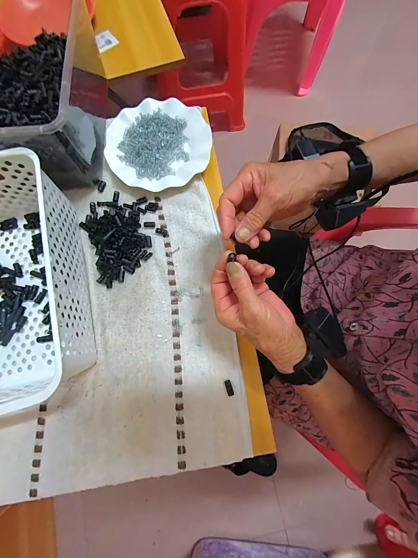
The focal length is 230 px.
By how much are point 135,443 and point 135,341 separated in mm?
137

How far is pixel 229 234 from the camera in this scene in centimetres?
26.9

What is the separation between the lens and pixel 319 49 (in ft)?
3.384

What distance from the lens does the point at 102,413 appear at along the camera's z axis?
1.092ft

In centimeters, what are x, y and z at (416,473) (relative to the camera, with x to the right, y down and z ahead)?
(20.8, 19.5, 23.6)

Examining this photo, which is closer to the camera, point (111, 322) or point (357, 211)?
point (357, 211)

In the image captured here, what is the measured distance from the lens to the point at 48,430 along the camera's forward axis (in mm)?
332

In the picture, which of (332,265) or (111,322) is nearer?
(111,322)

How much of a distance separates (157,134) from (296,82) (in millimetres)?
1137

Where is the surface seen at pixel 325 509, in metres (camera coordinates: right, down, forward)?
(0.357, 0.704, 0.717)

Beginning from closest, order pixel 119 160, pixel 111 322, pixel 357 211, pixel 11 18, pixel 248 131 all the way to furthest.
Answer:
pixel 357 211, pixel 111 322, pixel 119 160, pixel 11 18, pixel 248 131

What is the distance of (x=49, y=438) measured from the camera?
0.330 metres

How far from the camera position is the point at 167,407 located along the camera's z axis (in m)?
0.337

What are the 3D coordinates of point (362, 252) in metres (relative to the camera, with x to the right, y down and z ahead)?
(0.283, -0.048, 0.433)

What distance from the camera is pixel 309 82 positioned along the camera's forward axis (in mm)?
1163

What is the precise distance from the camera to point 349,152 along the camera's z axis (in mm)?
281

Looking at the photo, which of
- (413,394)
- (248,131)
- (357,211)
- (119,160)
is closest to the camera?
(413,394)

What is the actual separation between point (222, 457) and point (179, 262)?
28.7 cm

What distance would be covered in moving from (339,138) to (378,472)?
82.3 cm

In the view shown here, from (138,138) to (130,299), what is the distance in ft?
0.936

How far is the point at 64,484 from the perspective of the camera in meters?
0.317

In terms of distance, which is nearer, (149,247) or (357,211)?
(357,211)

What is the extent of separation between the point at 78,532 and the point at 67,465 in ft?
2.029
